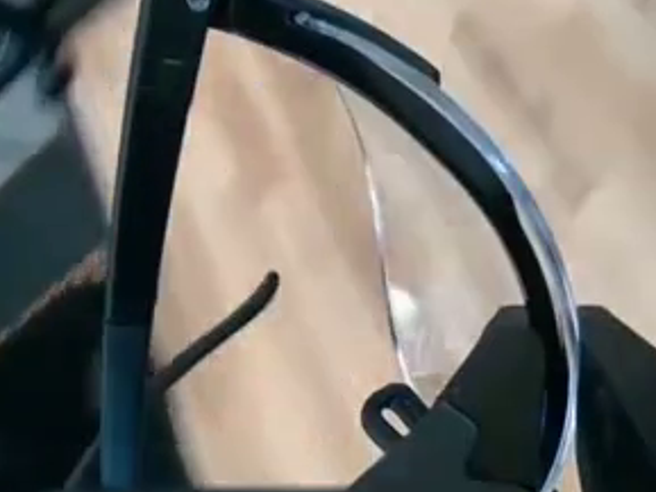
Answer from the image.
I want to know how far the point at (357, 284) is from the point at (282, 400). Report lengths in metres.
Around 0.105 m.
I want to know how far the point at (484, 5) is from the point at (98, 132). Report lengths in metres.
Around 0.421 m.
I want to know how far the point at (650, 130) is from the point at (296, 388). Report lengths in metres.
Around 0.328 m.
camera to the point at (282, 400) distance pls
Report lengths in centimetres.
Around 58.9 cm.
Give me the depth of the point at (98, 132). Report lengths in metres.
Around 0.793 m.
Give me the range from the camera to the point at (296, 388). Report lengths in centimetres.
Around 58.5 cm.
